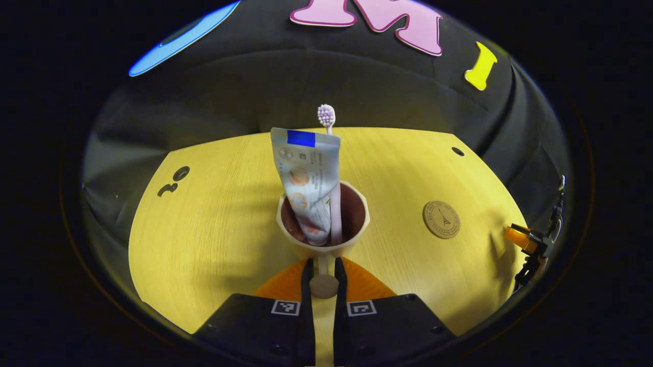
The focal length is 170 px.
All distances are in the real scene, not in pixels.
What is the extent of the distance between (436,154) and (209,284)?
598 millimetres

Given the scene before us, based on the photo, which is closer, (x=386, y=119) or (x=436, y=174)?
(x=436, y=174)

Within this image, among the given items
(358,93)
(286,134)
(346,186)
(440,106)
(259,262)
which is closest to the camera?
(286,134)

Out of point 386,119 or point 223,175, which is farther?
point 386,119

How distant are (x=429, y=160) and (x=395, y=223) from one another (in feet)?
0.82

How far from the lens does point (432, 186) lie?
11.66 inches

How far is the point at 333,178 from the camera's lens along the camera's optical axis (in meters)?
0.10

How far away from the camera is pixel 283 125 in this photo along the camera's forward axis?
1.210 ft

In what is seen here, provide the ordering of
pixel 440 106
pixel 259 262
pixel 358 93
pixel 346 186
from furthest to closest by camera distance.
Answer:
pixel 440 106 > pixel 358 93 > pixel 259 262 > pixel 346 186

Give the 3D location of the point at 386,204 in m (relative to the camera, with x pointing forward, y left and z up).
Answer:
(0.259, -0.102, -0.032)

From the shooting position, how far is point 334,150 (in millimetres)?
89

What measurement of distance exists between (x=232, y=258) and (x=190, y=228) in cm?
10.5

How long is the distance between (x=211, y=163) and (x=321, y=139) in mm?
340

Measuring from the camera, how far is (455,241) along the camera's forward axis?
0.20 meters

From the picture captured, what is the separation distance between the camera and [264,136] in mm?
380

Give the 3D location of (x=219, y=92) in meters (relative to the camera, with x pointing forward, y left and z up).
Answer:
(0.225, 0.217, 0.220)

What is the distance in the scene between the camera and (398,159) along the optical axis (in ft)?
1.15

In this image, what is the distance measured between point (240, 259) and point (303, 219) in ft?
0.44

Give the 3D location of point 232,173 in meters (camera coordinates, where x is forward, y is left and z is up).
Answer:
(0.286, 0.186, 0.031)

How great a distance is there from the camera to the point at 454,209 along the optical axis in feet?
0.83

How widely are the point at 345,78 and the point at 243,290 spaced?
44.4 centimetres

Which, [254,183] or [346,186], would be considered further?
[254,183]

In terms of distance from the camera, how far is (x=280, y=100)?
293 mm
